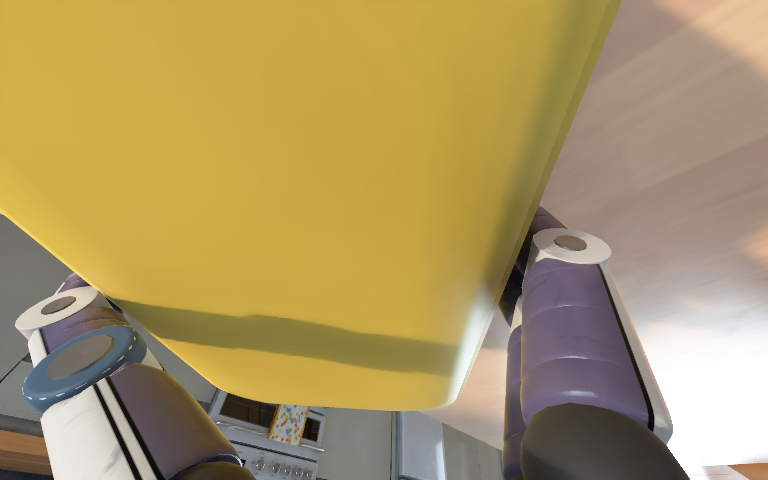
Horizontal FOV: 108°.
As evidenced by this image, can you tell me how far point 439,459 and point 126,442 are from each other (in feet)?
8.362

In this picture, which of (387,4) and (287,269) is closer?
(387,4)

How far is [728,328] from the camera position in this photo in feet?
0.732

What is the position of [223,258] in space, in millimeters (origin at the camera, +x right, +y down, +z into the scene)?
(-41, 5, 72)

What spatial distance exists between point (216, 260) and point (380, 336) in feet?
0.179

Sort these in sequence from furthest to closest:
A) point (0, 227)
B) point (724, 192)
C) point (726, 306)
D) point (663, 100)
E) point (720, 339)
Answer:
point (0, 227) → point (720, 339) → point (726, 306) → point (724, 192) → point (663, 100)

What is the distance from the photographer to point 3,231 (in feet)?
3.065

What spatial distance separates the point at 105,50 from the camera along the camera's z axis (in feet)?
0.136

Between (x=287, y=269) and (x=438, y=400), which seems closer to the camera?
(x=287, y=269)

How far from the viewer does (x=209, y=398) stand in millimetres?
1174

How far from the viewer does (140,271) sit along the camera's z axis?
0.079m

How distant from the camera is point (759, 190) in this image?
5.48 inches

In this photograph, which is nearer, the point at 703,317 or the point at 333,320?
the point at 333,320

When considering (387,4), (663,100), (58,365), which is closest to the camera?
(387,4)

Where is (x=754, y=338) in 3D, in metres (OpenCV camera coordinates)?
(0.302, 0.080, 0.231)

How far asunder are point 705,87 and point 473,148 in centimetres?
13.3

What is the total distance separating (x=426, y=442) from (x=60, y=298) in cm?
240.9

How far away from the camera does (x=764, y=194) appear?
14.0 cm

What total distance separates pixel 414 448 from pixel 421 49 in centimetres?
233.4

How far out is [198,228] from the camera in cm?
6.5

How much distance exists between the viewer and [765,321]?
214 millimetres

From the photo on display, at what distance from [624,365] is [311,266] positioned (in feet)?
0.208

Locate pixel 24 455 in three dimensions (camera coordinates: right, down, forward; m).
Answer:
(-1.018, 0.610, 0.802)
